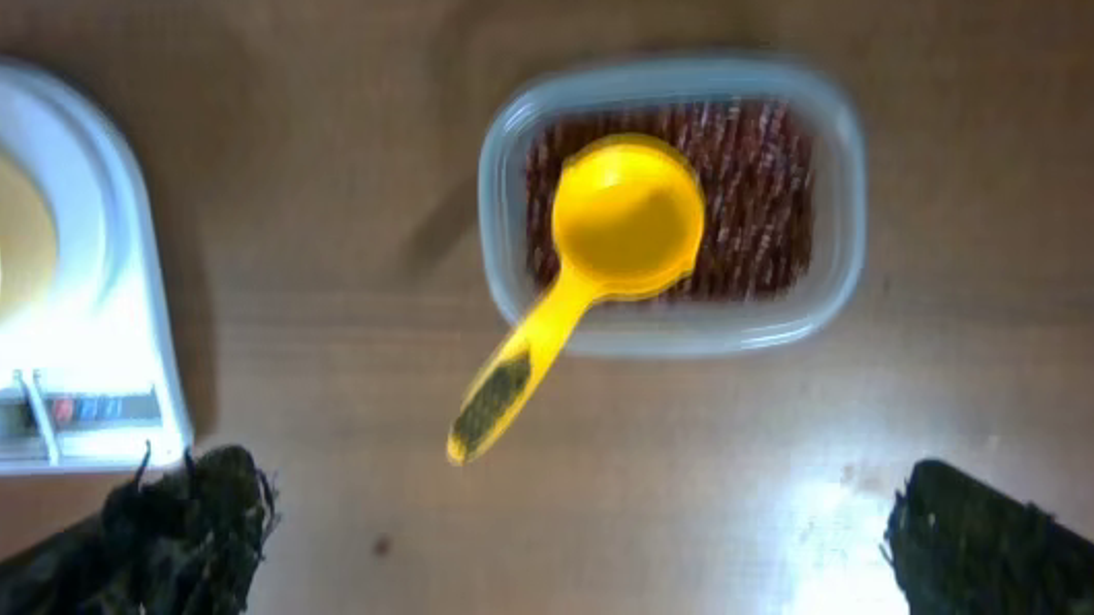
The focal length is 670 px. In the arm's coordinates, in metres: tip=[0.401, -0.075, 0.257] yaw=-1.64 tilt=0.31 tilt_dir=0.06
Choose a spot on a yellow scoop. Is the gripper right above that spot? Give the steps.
Yellow scoop: at (626, 213)
Going straight down, the gripper lands at: (607, 271)
Error right in the image ~ 0.008 m
Error up in the image ~ 0.024 m
Image right, in the arm's axes = (cos(yaw), sin(yaw)) = (cos(-1.64), sin(-1.64)) = (-0.069, -0.998)
Image up, in the arm's axes = (-sin(yaw), cos(yaw)) = (0.998, -0.069)
Move = error right * image right + error up * image up = 0.008 * (-0.069, -0.998) + 0.024 * (0.998, -0.069) = (0.023, -0.010) m
Goal = tip + move = (0.401, -0.075) + (0.023, -0.010) = (0.424, -0.085) m
Length of the move = sqrt(0.023**2 + (-0.010)**2) = 0.025 m
Lined up (within 0.02 m)? 0.025 >= 0.02, so no
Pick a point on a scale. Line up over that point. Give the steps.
Scale: at (58, 399)
Going straight down, the gripper lands at: (607, 271)
Error right in the image ~ -0.303 m
Error up in the image ~ -0.086 m
Image right, in the arm's axes = (cos(yaw), sin(yaw)) = (cos(-1.64), sin(-1.64)) = (-0.069, -0.998)
Image up, in the arm's axes = (-sin(yaw), cos(yaw)) = (0.998, -0.069)
Move = error right * image right + error up * image up = -0.303 * (-0.069, -0.998) + (-0.086) * (0.998, -0.069) = (-0.065, 0.308) m
Goal = tip + move = (0.401, -0.075) + (-0.065, 0.308) = (0.336, 0.233) m
Length of the move = sqrt((-0.065)**2 + 0.308**2) = 0.315 m
Lined up to begin with (within 0.02 m)? 0.315 >= 0.02, so no
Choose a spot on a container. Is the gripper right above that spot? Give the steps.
Container: at (682, 329)
Going straight down, the gripper lands at: (607, 271)
Error right in the image ~ 0.033 m
Error up in the image ~ -0.026 m
Image right, in the arm's axes = (cos(yaw), sin(yaw)) = (cos(-1.64), sin(-1.64)) = (-0.069, -0.998)
Image up, in the arm's axes = (-sin(yaw), cos(yaw)) = (0.998, -0.069)
Move = error right * image right + error up * image up = 0.033 * (-0.069, -0.998) + (-0.026) * (0.998, -0.069) = (-0.028, -0.031) m
Goal = tip + move = (0.401, -0.075) + (-0.028, -0.031) = (0.373, -0.106) m
Length of the move = sqrt((-0.028)**2 + (-0.031)**2) = 0.042 m
Lined up (within 0.02 m)? 0.042 >= 0.02, so no
